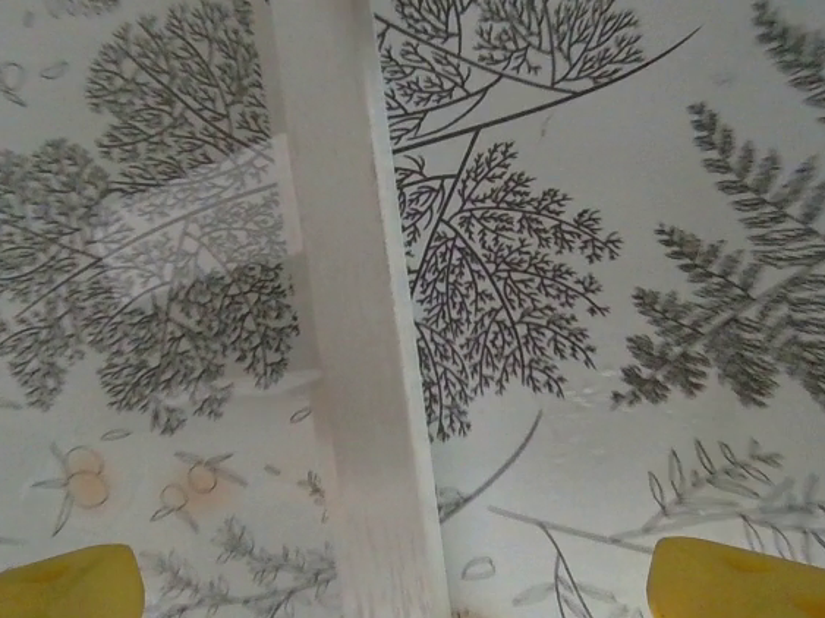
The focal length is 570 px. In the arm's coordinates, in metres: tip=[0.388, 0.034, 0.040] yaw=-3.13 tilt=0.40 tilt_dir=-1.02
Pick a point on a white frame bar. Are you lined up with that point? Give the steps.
White frame bar: at (370, 403)
Going straight down, the gripper lands at: (420, 511)
Gap right in the image ≈ -0.010 m
Gap up in the image ≈ 0.023 m
Image right, in the arm's axes = (cos(yaw), sin(yaw)) = (cos(-3.13), sin(-3.13)) = (-1.000, -0.012)
Image up, in the arm's axes = (-sin(yaw), cos(yaw)) = (0.012, -1.000)
Move = gap right × image right + gap up × image up = -0.010 × (-1.000, -0.012) + 0.023 × (0.012, -1.000) = (0.010, -0.023) m
Goal = tip + move = (0.388, 0.034) + (0.010, -0.023) = (0.398, 0.011) m
Length of the move = √(0.010² + (-0.023)²) = 0.025 m
Lined up (within 0.02 m)? 0.025 ≥ 0.02, so no
